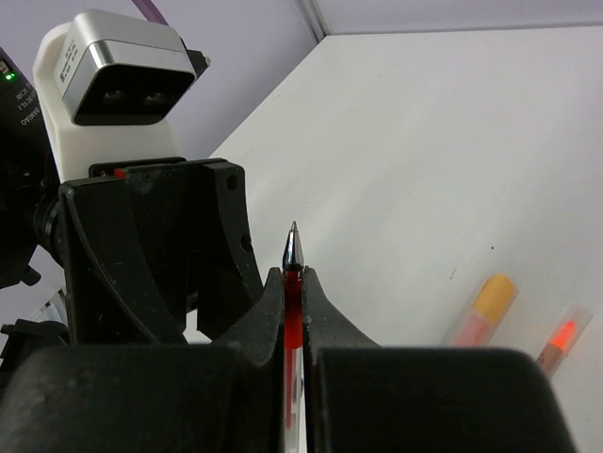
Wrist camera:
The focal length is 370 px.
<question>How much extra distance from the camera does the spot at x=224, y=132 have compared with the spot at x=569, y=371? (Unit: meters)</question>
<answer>Approx. 0.512 metres</answer>
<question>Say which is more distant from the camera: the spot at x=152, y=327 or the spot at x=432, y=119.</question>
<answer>The spot at x=432, y=119</answer>
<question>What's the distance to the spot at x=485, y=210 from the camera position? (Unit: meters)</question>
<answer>Approx. 0.384 metres</answer>
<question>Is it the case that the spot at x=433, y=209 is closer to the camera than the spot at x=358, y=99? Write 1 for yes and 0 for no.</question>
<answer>1</answer>
